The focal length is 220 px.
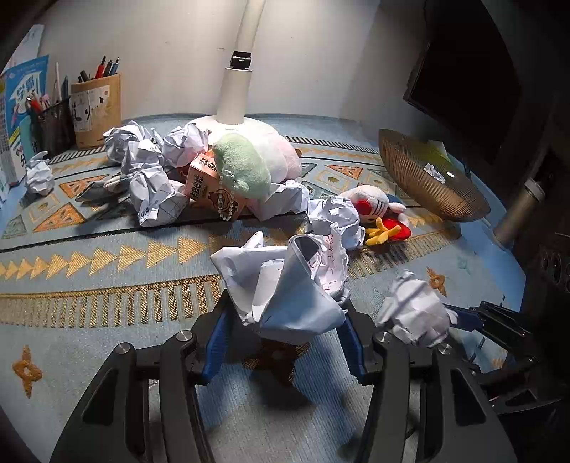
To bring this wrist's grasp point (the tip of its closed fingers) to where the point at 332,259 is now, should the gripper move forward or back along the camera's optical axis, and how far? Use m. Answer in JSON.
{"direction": "back", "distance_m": 0.026}

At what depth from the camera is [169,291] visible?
13.5 centimetres

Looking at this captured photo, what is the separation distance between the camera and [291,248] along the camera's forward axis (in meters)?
0.082

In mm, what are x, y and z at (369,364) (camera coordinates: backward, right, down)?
(-65, 31, 46)

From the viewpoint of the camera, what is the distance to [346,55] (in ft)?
1.138

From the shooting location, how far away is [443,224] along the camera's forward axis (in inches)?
12.27

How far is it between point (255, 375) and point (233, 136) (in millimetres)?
157

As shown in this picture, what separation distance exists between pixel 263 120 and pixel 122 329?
438 mm

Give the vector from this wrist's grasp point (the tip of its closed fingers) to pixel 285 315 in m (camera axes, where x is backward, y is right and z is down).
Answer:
(0.051, 0.001, -0.005)

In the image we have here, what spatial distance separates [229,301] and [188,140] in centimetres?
17.2

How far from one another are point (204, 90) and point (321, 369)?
1.495ft

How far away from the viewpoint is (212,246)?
172 mm

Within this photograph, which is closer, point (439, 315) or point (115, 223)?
point (439, 315)

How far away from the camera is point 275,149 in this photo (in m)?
0.180

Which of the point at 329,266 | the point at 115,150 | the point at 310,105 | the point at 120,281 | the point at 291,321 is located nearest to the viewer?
the point at 291,321

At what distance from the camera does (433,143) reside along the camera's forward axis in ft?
1.818

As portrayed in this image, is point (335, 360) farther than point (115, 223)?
No

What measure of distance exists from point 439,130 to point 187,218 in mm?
877

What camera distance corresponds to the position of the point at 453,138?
0.563 m

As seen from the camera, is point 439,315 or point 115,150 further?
point 115,150

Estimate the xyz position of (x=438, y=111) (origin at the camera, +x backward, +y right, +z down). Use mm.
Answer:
(-398, 411, -333)

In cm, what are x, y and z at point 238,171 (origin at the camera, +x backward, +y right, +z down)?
(-13.6, -2.9, -4.3)

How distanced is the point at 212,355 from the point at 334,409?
0.303ft

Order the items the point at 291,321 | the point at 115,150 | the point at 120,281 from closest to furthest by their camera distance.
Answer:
the point at 291,321 → the point at 120,281 → the point at 115,150

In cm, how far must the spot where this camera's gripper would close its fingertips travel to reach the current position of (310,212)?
8.2

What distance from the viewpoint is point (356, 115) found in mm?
480

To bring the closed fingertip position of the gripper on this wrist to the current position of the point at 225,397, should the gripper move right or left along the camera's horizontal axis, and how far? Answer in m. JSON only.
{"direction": "left", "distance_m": 0.033}
